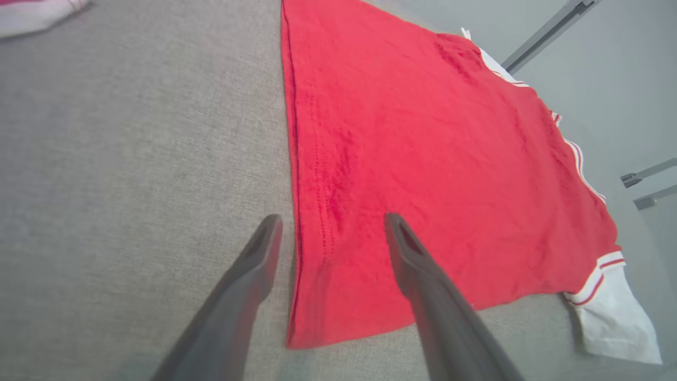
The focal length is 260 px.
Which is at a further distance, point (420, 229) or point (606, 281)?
point (606, 281)

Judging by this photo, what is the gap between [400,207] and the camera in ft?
0.632

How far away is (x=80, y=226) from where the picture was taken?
0.116 meters

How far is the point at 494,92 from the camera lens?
0.326 m

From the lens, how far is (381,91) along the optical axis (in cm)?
22.9

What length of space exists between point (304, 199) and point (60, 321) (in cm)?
12.5

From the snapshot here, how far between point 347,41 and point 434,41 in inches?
5.27

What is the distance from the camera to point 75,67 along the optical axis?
0.133m

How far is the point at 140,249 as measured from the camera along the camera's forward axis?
123mm

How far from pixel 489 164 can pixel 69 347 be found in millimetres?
325

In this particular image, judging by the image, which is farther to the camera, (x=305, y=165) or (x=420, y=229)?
(x=420, y=229)

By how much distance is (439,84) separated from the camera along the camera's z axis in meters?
0.276

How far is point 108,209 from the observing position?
0.400ft

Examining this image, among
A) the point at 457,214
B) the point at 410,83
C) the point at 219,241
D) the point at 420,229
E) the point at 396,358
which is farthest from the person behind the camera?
the point at 410,83

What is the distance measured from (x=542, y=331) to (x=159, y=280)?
29.5cm

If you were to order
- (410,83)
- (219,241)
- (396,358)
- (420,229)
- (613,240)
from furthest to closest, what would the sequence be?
(613,240) > (410,83) > (420,229) > (396,358) > (219,241)

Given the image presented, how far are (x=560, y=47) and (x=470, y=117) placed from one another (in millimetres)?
727

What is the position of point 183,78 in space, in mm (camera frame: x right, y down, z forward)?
(-94, -76, 156)

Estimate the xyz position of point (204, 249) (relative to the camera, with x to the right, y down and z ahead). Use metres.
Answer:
(-0.069, 0.024, 0.135)

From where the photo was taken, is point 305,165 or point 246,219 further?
point 305,165

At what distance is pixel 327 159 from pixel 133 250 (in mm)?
119

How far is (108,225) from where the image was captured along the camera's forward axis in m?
0.120

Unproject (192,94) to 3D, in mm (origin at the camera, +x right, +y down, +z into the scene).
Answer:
(-88, -66, 155)
